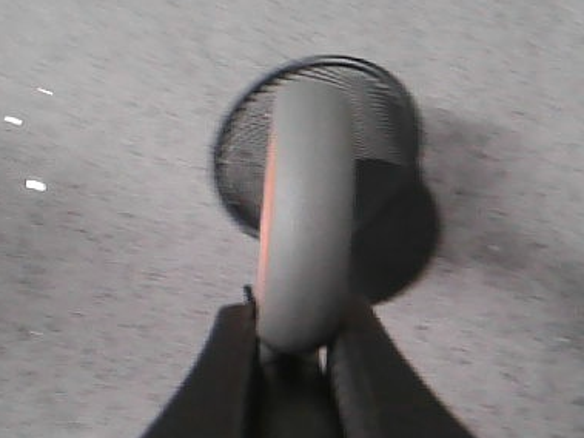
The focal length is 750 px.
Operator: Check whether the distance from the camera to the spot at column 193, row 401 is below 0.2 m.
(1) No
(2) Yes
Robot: 2
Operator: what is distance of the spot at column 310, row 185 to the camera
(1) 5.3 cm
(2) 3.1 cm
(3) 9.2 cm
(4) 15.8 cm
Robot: 3
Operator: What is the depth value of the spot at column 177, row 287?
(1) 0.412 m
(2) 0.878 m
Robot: 1
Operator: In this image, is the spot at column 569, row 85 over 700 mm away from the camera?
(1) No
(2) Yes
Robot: 1
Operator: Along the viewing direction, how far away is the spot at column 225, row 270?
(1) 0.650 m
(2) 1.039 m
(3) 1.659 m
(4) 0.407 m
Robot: 4
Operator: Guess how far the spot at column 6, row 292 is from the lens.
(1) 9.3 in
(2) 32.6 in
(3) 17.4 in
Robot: 3
